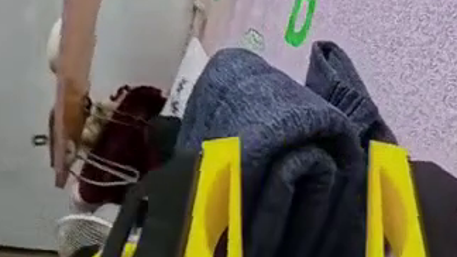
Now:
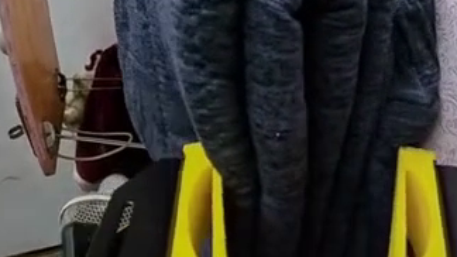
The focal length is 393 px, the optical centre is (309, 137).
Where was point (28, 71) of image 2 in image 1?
[66, 91]
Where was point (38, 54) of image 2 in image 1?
[75, 75]
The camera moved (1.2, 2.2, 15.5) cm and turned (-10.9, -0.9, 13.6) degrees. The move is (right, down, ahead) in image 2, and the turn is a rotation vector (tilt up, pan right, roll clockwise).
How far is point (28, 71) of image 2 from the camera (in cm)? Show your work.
Match in image 1: (66, 91)
Lens distortion: too large to triangulate
Depth by eye ≈ 95.3 cm
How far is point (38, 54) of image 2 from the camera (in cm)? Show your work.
Match in image 1: (75, 75)
Lens distortion: too large to triangulate
Depth by eye ≈ 109.9 cm
